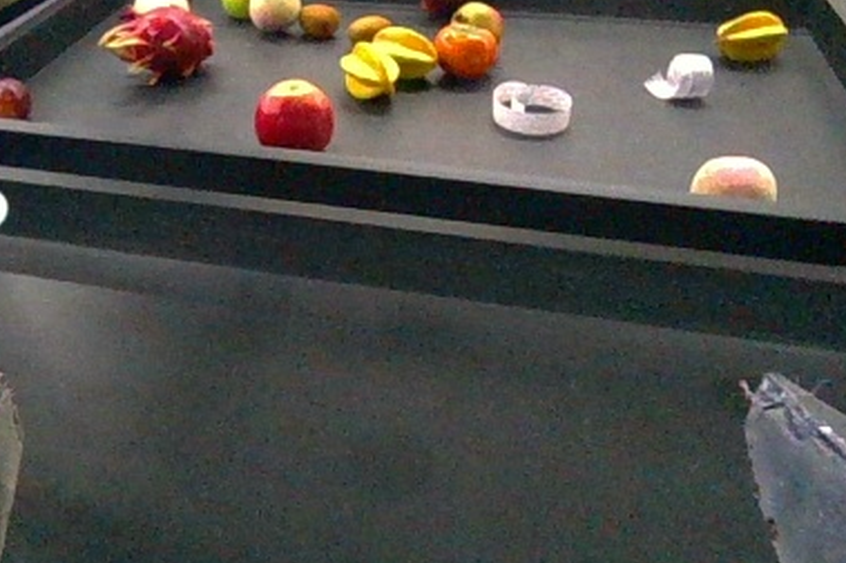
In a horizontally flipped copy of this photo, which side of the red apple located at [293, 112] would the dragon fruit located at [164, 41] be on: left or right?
right
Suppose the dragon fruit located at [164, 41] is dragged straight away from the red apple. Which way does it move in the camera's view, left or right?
left
